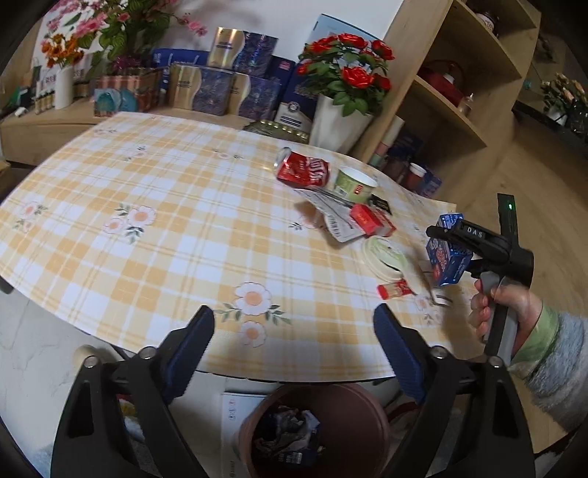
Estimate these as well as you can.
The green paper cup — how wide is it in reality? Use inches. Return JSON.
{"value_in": 2.9}
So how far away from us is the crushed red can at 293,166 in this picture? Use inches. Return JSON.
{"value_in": 15.2}
